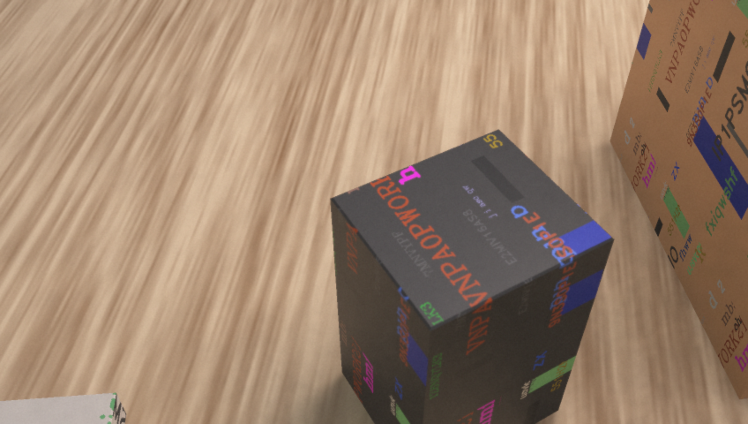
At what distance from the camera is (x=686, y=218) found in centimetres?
39.1

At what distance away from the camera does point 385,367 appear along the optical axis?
0.991ft

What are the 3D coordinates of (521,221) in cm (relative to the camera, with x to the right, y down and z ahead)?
(5.2, 0.3, 27.5)

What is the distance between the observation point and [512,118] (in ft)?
1.625

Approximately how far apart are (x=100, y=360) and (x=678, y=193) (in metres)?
0.296

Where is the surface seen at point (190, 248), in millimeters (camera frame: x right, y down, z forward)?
(-99, 20, 424)

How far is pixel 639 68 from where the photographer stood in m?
0.428

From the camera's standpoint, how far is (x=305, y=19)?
573mm

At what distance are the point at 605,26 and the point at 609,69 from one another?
0.170 ft

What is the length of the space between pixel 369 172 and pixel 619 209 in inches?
5.67

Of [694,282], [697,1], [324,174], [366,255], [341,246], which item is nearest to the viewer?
[366,255]

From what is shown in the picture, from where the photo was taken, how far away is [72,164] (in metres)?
0.469

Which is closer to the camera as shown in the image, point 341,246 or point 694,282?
point 341,246

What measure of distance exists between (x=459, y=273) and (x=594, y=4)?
39.2 cm

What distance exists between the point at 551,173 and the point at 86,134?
285 millimetres

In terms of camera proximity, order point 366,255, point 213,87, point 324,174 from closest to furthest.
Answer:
point 366,255
point 324,174
point 213,87

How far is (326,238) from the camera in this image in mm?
428

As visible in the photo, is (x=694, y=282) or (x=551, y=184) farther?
(x=694, y=282)

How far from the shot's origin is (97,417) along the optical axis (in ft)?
1.093

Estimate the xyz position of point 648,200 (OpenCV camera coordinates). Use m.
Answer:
(0.151, -0.006, 0.433)

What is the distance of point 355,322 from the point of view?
12.49 inches

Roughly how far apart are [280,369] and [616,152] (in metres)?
0.241
